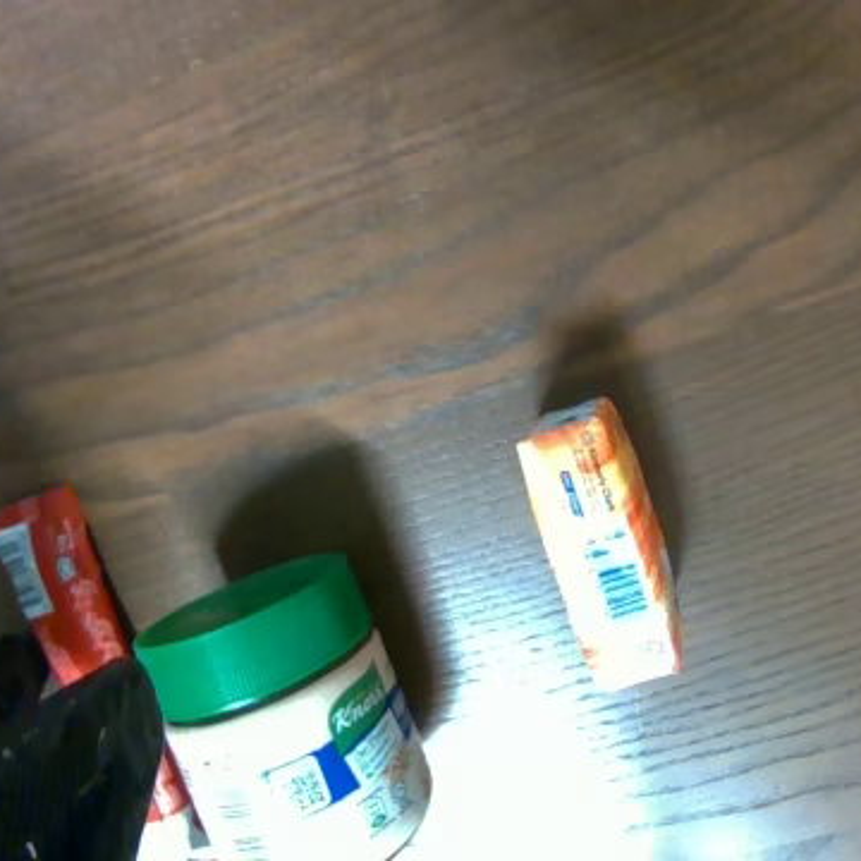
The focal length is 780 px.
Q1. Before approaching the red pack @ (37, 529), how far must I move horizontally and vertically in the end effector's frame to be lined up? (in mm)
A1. left: 170mm, then down: 70mm

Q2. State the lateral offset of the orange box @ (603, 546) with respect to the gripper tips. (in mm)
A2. right: 19mm

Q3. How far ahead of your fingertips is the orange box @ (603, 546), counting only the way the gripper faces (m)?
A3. 0.103m

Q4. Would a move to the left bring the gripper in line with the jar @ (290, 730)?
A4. yes

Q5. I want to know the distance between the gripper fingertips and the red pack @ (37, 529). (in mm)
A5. 238mm

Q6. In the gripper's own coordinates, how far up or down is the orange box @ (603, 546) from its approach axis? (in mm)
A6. down: 43mm

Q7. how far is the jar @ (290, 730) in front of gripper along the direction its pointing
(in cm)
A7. 8.3cm

